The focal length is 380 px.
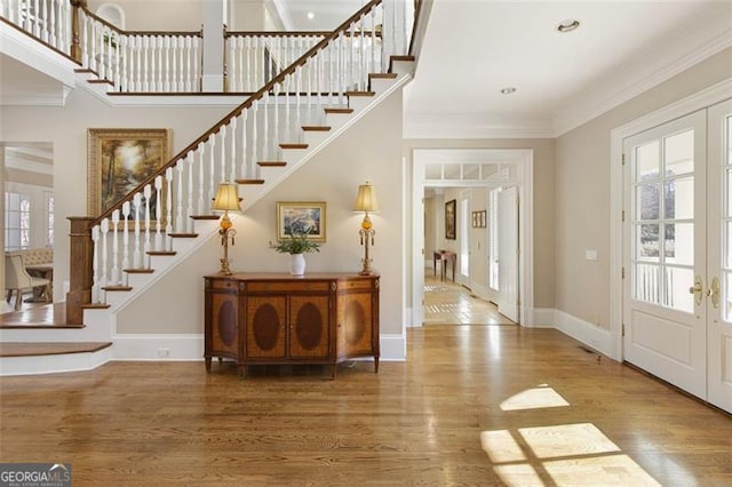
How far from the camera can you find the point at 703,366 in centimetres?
298

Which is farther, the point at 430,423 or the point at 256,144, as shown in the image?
the point at 256,144

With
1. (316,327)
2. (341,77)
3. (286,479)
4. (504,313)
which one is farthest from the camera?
(504,313)

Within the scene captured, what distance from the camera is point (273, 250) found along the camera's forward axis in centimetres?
405

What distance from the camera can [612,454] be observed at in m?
2.29

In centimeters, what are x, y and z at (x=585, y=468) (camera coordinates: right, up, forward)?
(125, -128, 216)

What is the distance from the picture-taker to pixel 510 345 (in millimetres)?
4500

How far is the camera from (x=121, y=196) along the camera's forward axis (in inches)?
198

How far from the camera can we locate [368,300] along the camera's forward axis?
12.0ft

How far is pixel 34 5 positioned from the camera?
167 inches

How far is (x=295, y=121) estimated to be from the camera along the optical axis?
13.9 ft

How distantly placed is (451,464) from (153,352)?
3273 mm

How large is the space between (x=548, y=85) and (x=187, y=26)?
6219 millimetres

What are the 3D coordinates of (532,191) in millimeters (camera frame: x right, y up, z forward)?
(2367, 740, 5391)

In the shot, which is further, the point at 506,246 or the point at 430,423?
the point at 506,246

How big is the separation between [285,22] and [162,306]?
6.35 metres

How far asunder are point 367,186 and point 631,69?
2.78 metres

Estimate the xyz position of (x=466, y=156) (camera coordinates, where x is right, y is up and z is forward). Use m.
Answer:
(1.44, 1.26, 5.47)

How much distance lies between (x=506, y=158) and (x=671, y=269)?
2678mm

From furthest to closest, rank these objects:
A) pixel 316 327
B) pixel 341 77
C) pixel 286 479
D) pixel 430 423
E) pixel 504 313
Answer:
pixel 504 313, pixel 341 77, pixel 316 327, pixel 430 423, pixel 286 479

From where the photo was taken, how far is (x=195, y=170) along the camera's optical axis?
467 cm

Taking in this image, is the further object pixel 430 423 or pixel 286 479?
pixel 430 423

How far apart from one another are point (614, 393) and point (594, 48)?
2.96 m
